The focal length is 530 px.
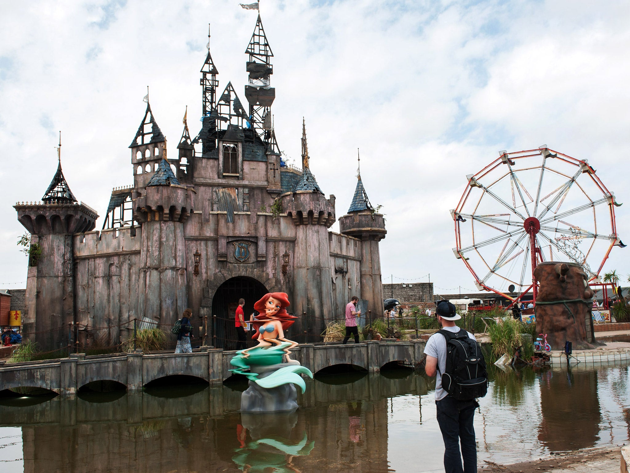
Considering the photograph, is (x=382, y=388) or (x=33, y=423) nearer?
(x=33, y=423)

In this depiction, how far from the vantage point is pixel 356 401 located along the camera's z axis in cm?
1208

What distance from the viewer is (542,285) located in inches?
775

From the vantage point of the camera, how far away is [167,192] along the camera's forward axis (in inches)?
761

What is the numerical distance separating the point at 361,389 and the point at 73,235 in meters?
14.3

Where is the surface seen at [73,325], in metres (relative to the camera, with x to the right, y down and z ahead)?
(-7.82, 2.88, 17.25)

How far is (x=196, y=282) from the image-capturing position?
1988 centimetres

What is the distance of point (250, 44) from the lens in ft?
106

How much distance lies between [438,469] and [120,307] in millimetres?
16571

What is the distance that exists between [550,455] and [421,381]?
8.06 metres

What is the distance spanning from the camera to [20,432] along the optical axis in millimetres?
10039

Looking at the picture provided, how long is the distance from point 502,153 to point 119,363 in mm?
28541

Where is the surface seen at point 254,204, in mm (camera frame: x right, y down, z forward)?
(-2976, -1590, 26141)

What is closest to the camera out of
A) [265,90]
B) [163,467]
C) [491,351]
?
[163,467]

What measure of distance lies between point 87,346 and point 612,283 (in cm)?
3551

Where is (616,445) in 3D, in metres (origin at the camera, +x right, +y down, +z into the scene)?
(4.04, 2.80, 7.16)

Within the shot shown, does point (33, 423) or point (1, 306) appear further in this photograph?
point (1, 306)

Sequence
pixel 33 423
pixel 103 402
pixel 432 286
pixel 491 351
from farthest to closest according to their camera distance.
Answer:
pixel 432 286
pixel 491 351
pixel 103 402
pixel 33 423

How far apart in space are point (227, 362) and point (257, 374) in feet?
12.9

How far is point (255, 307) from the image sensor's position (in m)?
12.0

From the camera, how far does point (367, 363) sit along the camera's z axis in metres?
16.8

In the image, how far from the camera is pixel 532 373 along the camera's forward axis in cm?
1564

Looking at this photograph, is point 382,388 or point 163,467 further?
point 382,388
